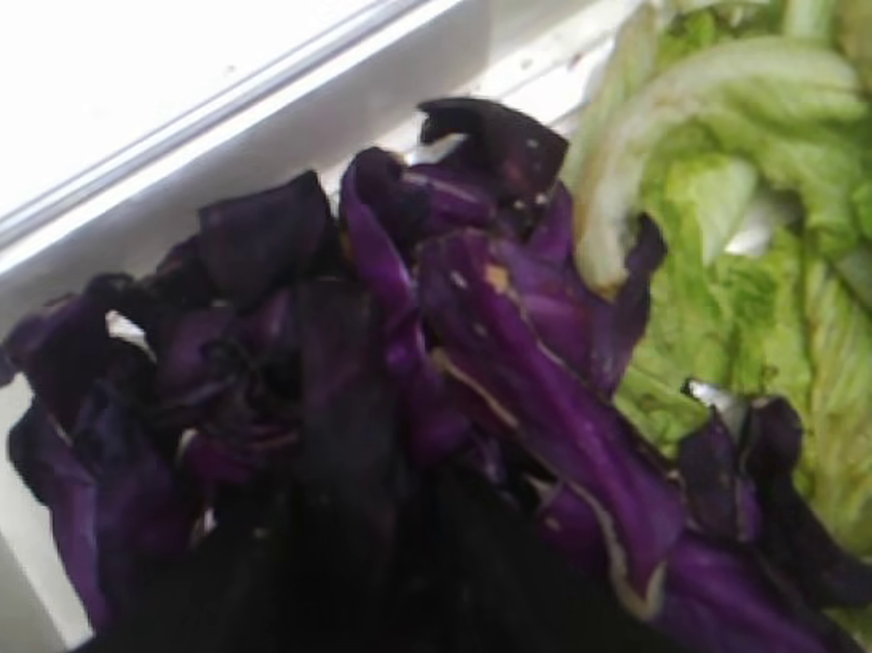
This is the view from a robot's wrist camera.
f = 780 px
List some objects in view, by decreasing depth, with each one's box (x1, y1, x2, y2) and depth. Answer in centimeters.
1. green lettuce leaf: [802, 259, 872, 556]; 12.5 cm
2. purple cabbage piece: [677, 412, 762, 543]; 12.4 cm
3. purple cabbage piece: [743, 398, 872, 608]; 12.4 cm
4. green lettuce leaf: [561, 3, 666, 192]; 12.3 cm
5. purple cabbage piece: [418, 97, 567, 216]; 12.2 cm
6. purple cabbage piece: [591, 216, 666, 396]; 11.9 cm
7. purple cabbage piece: [535, 484, 607, 581]; 11.9 cm
8. purple cabbage piece: [8, 401, 115, 629]; 11.8 cm
9. purple cabbage piece: [73, 383, 196, 613]; 11.7 cm
10. purple cabbage piece: [149, 171, 342, 308]; 11.7 cm
11. green lettuce leaf: [575, 37, 869, 295]; 11.6 cm
12. purple cabbage piece: [342, 155, 468, 465]; 11.5 cm
13. purple cabbage piece: [420, 232, 687, 615]; 11.4 cm
14. purple cabbage piece: [297, 281, 409, 608]; 10.6 cm

